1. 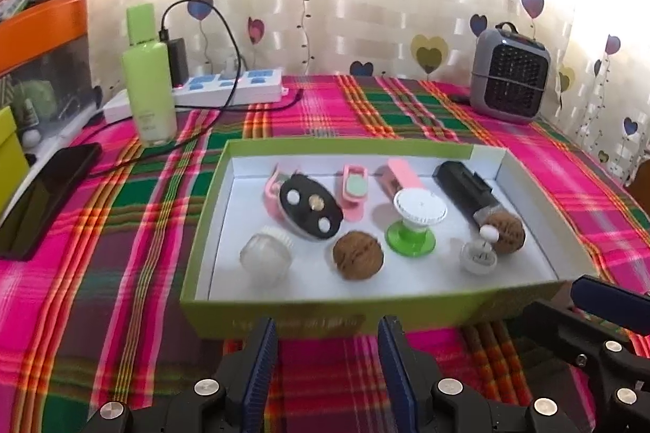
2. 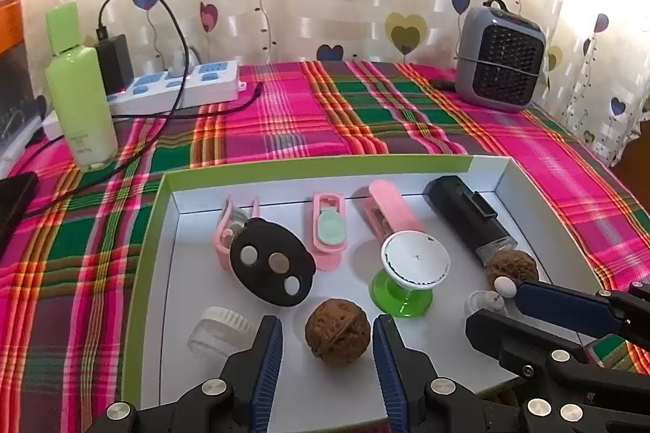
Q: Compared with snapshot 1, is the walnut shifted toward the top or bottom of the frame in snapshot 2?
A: bottom
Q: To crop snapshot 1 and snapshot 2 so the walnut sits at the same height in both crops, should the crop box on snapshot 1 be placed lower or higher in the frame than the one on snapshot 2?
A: higher
